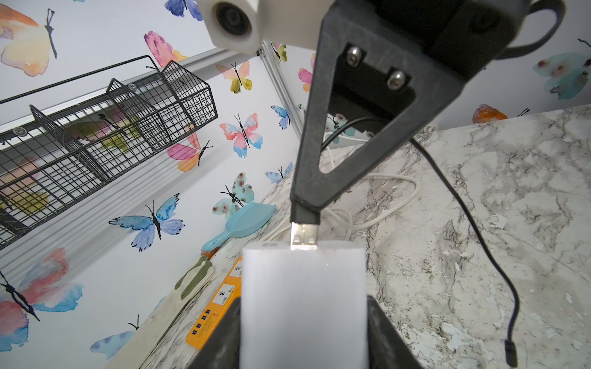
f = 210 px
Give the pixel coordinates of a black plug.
305,214
